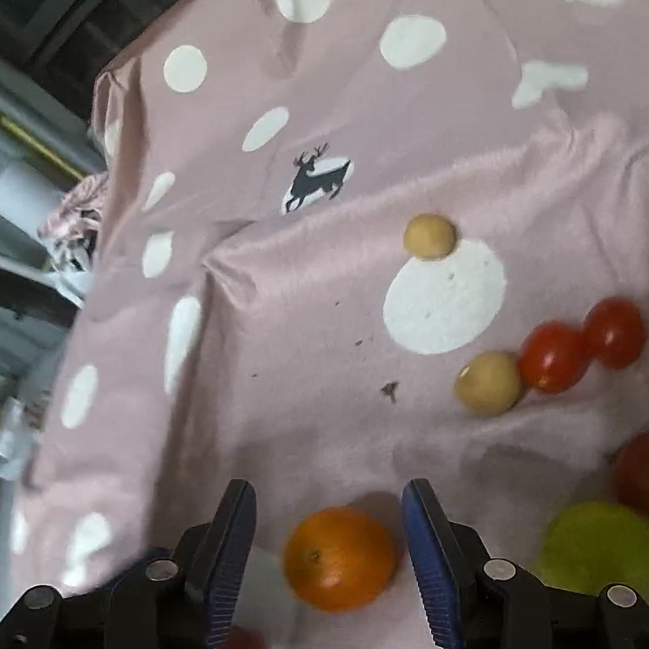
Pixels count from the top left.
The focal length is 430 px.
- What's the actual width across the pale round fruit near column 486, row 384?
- The pale round fruit near column 486, row 384: about 2.6 centimeters.
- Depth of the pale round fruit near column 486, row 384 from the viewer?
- About 15.4 centimeters.
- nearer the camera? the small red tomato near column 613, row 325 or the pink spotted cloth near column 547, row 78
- The small red tomato.
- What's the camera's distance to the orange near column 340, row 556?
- It's 14.2 centimeters away.
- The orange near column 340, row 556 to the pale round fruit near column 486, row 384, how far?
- Around 8.3 centimeters.
